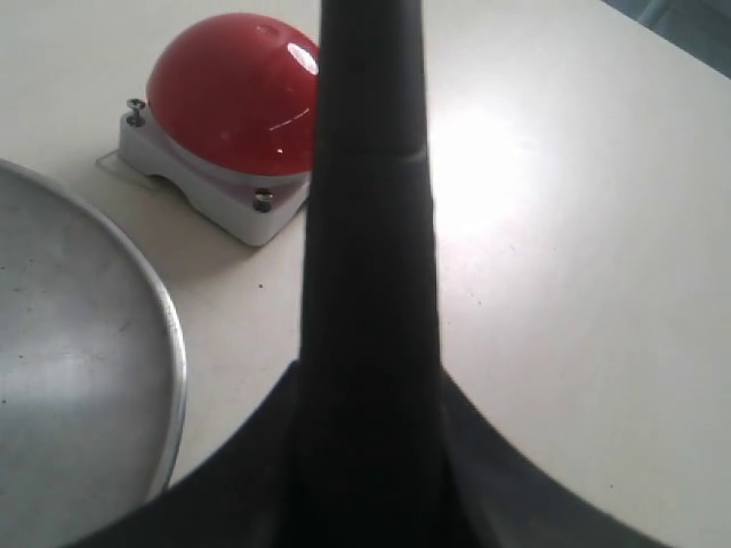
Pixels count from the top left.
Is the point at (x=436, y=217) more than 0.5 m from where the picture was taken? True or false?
false
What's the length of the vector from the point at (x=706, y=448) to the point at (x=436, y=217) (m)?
around 0.186 m
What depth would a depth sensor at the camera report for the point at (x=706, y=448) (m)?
around 0.296 m
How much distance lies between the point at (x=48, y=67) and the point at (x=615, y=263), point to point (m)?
around 0.351 m
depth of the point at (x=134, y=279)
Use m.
around 0.215 m
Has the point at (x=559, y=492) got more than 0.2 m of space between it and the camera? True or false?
false
